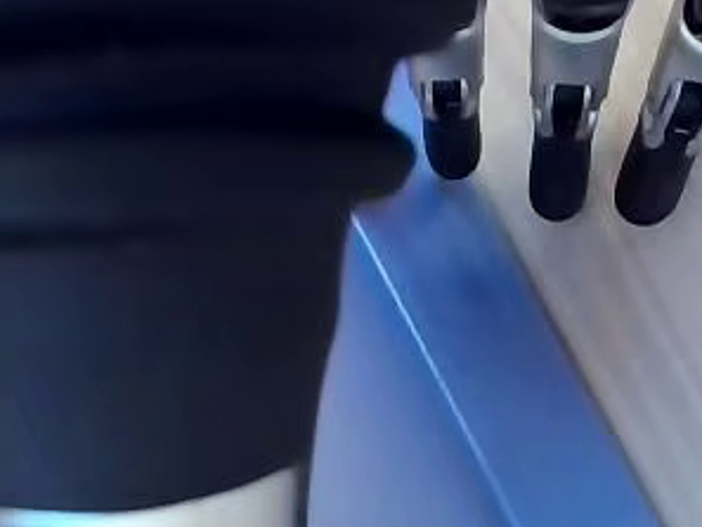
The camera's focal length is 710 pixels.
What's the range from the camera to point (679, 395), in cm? Roughly 16.3 centimetres from the viewpoint.
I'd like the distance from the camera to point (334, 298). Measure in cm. Roughly 7.1 centimetres.
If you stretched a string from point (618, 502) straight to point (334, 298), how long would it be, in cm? Somewhere around 12.5 centimetres.
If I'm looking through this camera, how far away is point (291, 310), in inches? Point (291, 310) sits about 2.6 inches away.
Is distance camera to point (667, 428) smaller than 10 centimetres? no
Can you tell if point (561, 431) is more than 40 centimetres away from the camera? no
